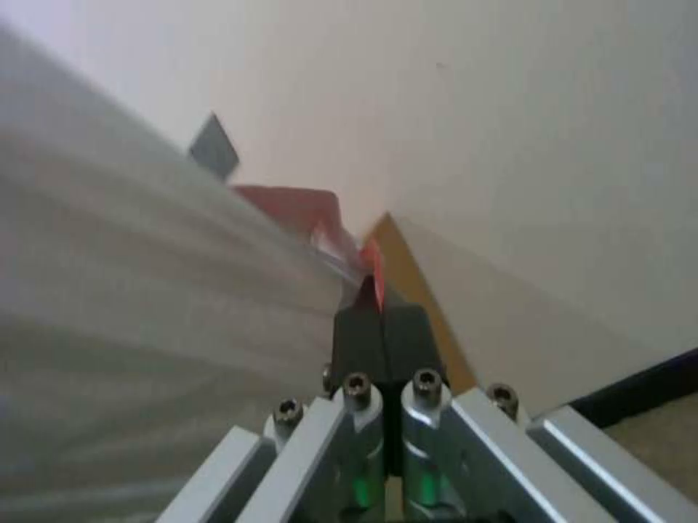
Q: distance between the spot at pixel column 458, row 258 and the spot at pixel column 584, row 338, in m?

0.229

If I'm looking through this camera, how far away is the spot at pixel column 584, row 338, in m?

0.588

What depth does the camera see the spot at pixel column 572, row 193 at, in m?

0.542

